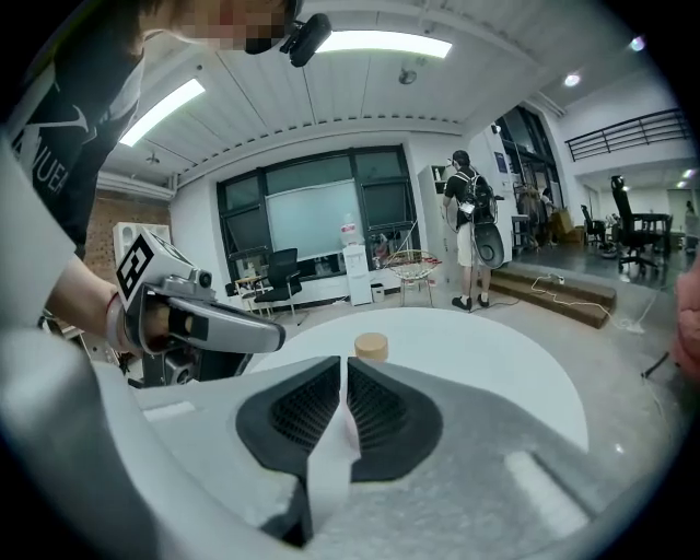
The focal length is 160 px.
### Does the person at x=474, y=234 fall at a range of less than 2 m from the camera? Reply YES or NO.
YES

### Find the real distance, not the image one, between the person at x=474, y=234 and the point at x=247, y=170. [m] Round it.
3.8

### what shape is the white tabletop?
Round

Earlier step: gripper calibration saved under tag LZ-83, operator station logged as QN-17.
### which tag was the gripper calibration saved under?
LZ-83

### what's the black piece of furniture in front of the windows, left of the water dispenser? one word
Chair

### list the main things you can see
A white table with a small tan cylindrical object, two grippers, people, office chairs, a water dispenser, windows and ceiling lights.

